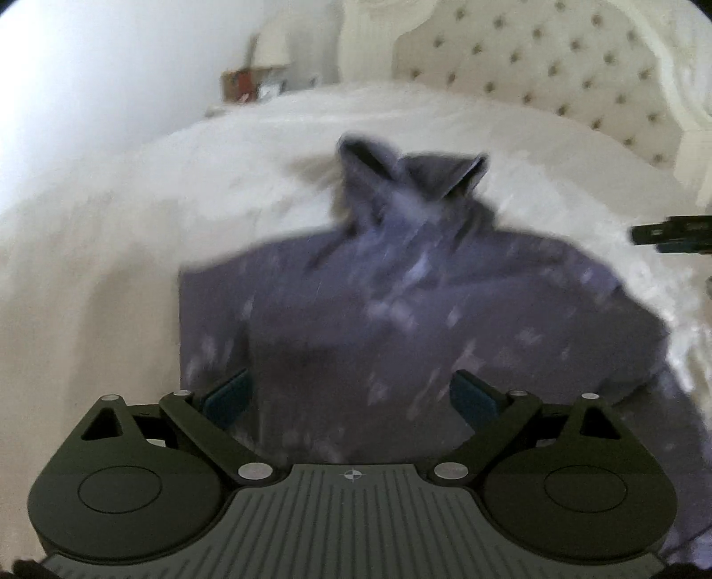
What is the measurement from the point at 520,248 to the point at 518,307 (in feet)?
0.360

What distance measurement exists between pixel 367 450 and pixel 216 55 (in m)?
1.698

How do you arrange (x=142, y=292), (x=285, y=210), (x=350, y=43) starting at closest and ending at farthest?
(x=142, y=292), (x=285, y=210), (x=350, y=43)

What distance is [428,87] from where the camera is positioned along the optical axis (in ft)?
3.488

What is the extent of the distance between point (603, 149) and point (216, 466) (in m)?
1.239

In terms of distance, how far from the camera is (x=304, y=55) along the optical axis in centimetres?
131.8

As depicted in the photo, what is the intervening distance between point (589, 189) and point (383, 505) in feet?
2.700

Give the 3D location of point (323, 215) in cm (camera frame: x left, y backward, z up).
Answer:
(3.7, -39.2, 10.0)

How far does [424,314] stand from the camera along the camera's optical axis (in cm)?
28.9

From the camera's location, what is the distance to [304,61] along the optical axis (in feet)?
4.394

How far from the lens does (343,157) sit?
0.373m

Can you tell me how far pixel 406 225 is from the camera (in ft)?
1.199

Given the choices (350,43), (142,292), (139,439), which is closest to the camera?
(139,439)

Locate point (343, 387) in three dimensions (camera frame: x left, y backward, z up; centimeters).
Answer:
(0.7, -22.5, -6.1)

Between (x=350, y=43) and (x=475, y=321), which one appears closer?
(x=475, y=321)

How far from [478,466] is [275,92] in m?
1.641

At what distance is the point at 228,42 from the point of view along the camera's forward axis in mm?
1158

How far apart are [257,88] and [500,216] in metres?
1.330

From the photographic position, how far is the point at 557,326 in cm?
28.7

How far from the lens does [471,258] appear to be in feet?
1.164

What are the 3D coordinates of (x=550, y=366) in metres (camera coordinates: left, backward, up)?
(-0.172, -0.251, -0.059)

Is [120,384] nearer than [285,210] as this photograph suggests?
Yes

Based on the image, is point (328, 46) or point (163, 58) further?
point (328, 46)
